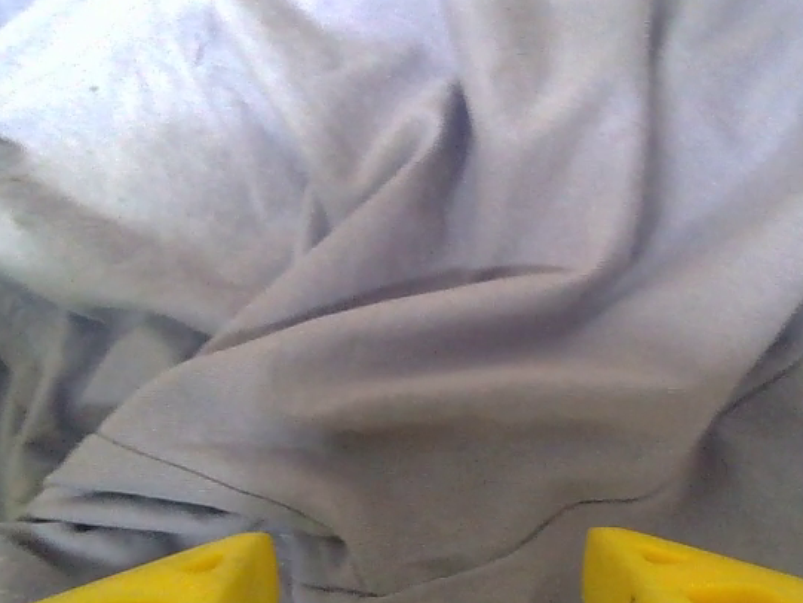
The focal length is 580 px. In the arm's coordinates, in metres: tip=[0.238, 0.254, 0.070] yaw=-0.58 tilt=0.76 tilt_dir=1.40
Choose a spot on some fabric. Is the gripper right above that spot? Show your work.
Fabric: pixel (526, 256)
Where the gripper would land: (479, 539)
Offset right in the picture ≈ 0.013 m
Offset up in the picture ≈ 0.061 m
Picture right, in the arm's axes = (cos(yaw), sin(yaw)) = (cos(-0.58), sin(-0.58)) = (0.836, -0.548)
Picture up, in the arm's axes = (-sin(yaw), cos(yaw)) = (0.548, 0.836)
Move = offset right × picture right + offset up × picture up = 0.013 × (0.836, -0.548) + 0.061 × (0.548, 0.836) = (0.044, 0.044) m
Target = tip + move = (0.238, 0.254) + (0.044, 0.044) = (0.282, 0.298) m
Distance to move = √(0.044² + 0.044²) = 0.062 m
Lined up (within 0.02 m)? 0.062 ≥ 0.02, so no
